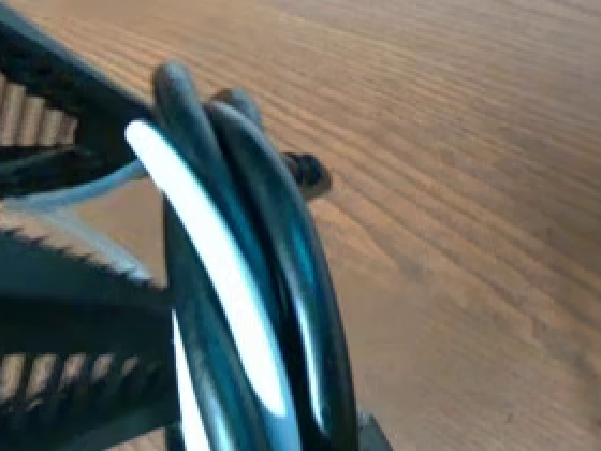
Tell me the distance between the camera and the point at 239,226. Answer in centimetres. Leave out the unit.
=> 8.0
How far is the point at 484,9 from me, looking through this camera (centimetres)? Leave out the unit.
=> 46.5
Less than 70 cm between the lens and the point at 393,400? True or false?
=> true
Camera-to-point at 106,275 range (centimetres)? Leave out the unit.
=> 10.4
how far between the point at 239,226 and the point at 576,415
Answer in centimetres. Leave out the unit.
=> 28.4
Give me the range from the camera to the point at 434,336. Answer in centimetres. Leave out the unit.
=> 36.3
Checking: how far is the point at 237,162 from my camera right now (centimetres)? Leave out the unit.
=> 8.5
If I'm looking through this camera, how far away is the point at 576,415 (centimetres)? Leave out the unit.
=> 31.7
